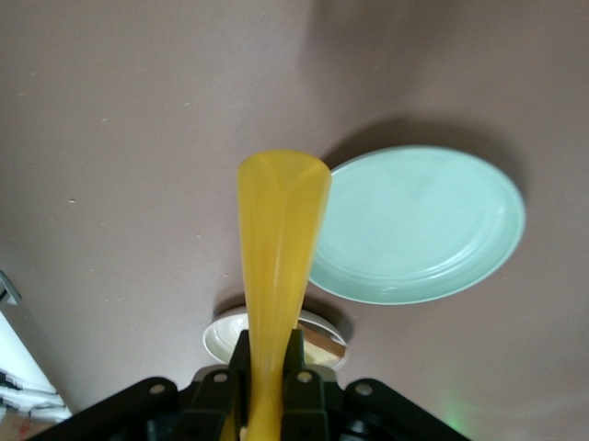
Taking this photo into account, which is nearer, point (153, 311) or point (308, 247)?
point (308, 247)

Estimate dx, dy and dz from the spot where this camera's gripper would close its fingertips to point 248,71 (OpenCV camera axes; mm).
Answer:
(-22, -162, 77)

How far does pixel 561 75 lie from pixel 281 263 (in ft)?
0.744

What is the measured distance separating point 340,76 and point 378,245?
0.171 m

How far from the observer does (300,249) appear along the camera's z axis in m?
0.136

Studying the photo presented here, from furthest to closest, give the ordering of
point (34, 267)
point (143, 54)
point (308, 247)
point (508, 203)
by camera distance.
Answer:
point (34, 267), point (508, 203), point (143, 54), point (308, 247)

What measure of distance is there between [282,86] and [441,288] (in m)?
0.258

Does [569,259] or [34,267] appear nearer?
[569,259]

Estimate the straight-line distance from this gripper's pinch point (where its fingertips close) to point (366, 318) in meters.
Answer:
0.320

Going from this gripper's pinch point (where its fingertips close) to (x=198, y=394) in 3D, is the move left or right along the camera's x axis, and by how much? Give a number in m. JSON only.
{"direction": "left", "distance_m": 0.019}

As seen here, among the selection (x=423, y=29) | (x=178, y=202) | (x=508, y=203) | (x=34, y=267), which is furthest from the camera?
(x=34, y=267)

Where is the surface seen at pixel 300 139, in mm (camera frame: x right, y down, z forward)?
(3, -64, 275)

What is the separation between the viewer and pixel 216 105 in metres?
0.260

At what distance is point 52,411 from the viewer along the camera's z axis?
3.052 feet

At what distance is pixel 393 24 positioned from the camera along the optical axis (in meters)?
0.212

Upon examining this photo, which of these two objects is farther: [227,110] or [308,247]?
[227,110]

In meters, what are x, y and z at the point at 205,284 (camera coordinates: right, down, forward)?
(-0.111, 0.076, 0.433)

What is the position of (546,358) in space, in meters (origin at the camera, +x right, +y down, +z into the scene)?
(0.353, 0.194, 0.499)

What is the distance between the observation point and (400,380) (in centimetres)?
59.6

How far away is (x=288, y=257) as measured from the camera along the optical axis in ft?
0.432

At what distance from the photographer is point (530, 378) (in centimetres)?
55.0

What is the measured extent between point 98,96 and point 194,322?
34.0 centimetres

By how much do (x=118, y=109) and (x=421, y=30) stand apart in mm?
220

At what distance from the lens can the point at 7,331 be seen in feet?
1.933

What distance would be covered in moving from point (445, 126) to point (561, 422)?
725 millimetres

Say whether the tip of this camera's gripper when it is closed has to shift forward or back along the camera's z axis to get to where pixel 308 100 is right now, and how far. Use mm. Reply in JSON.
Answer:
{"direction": "forward", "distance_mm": 88}

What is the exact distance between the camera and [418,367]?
0.555m
